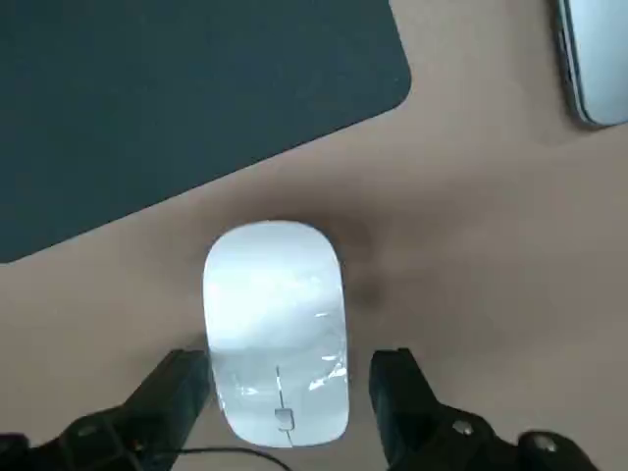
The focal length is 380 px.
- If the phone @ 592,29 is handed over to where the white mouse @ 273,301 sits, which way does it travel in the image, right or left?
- Left
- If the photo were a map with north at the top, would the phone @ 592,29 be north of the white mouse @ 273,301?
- Yes
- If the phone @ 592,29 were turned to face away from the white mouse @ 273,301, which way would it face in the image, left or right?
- Right
